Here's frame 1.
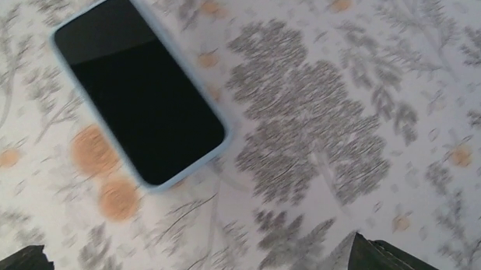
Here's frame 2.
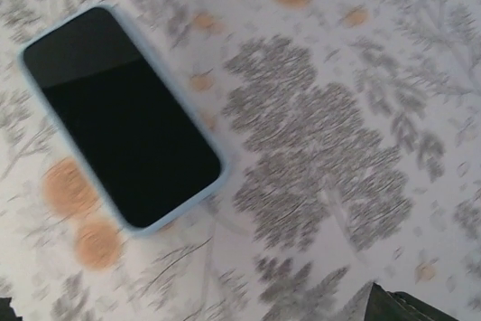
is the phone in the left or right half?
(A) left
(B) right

A

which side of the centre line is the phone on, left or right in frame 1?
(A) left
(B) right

A

